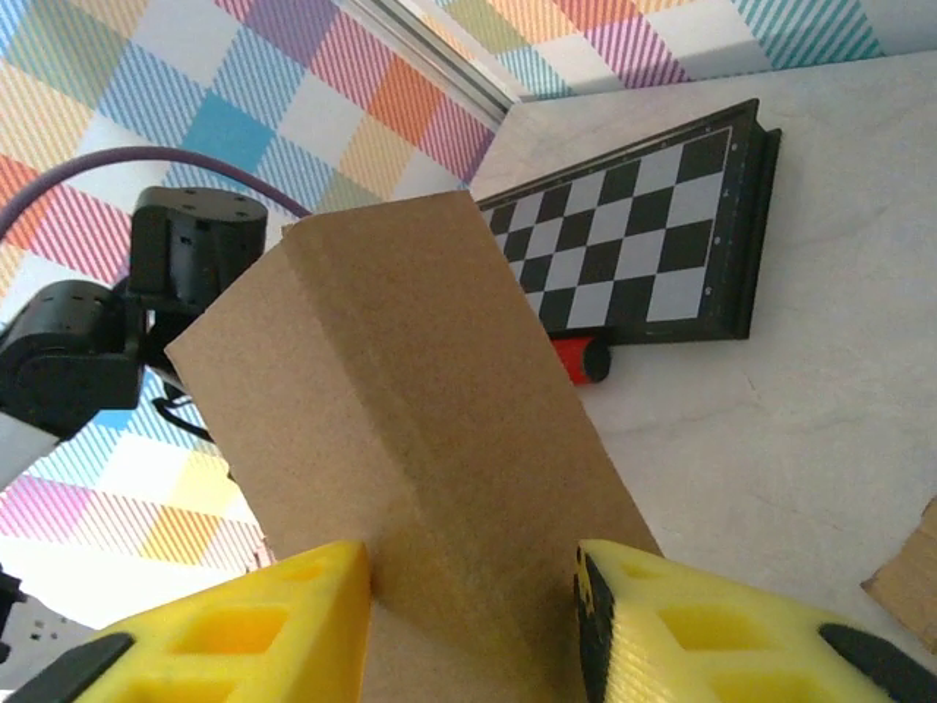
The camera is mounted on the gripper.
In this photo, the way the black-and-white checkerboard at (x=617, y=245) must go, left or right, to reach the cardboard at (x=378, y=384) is left.
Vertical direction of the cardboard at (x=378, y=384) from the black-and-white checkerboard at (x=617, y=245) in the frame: down
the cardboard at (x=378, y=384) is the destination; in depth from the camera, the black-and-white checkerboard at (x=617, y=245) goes closer
